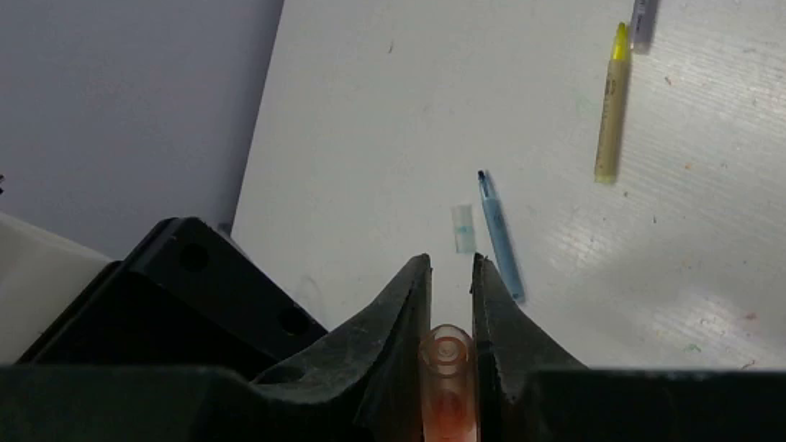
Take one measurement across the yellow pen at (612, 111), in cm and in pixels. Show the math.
Actual size ≈ 10.4 cm
Opposite edges: (604, 181), (624, 23)
Size in the image = √((624 - 604)² + (181 - 23)²) = 159 px
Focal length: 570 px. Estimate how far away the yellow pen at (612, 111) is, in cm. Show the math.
Distance = focal length · actual size / size in the image = 570 · 10.4 / 159 = 37.3 cm
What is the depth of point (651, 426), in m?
0.033
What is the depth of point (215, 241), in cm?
16.0
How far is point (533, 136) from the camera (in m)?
0.422
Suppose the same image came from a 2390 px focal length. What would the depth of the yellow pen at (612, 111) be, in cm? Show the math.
Distance = focal length · actual size / size in the image = 2390 · 10.4 / 159 = 156.3 cm
